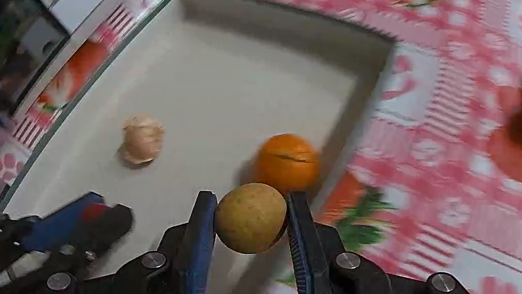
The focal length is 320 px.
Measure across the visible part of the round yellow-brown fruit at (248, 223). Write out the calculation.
Actual size ≈ 2.6 cm
Edges: (245, 254), (254, 182)
Size in pixels = √((254 - 245)² + (254 - 182)²) = 73 px
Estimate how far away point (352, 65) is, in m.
0.217
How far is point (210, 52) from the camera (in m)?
0.265
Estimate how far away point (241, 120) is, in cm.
22.0
